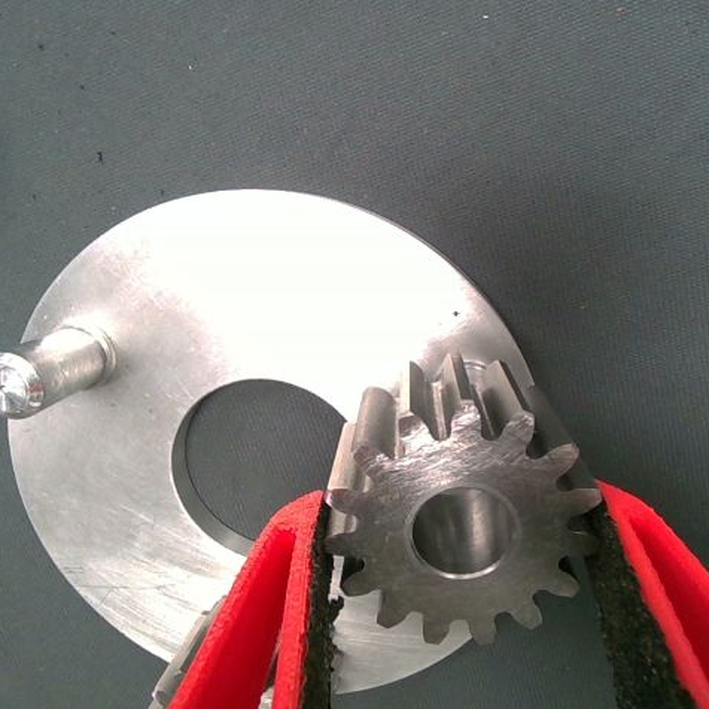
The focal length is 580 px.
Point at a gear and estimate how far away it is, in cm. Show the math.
Pixel: (455, 495)
Endpoints: (328, 496), (596, 504)
Span in pixels = sqrt((596 - 328)**2 + (504 - 496)**2) = 268 px
True span ~ 3.8 cm
Distance = focal length * true span / span in pixels = 580 * 3.8 / 268 = 8.2 cm
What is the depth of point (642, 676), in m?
0.070
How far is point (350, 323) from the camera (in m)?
0.131
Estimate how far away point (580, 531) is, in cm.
8.5
